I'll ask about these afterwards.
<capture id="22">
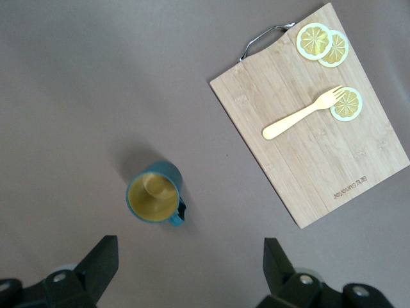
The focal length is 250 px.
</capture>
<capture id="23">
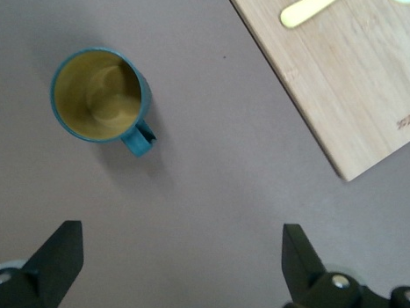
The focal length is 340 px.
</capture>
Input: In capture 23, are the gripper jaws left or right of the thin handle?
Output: left
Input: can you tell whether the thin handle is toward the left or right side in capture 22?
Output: right
